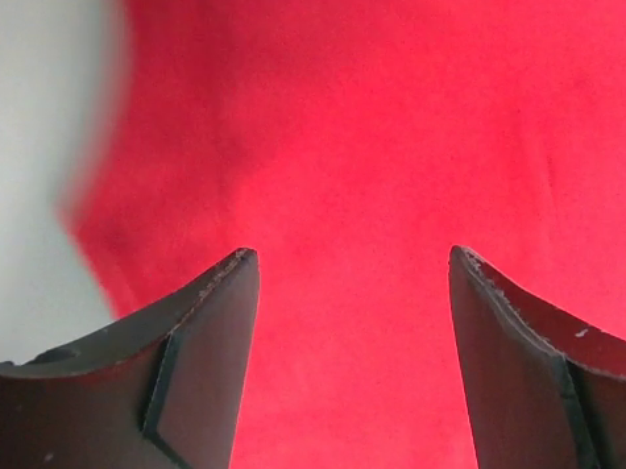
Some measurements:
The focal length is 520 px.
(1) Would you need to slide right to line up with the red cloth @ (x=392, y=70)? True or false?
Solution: True.
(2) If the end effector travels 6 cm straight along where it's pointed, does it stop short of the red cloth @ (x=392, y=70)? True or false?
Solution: True.
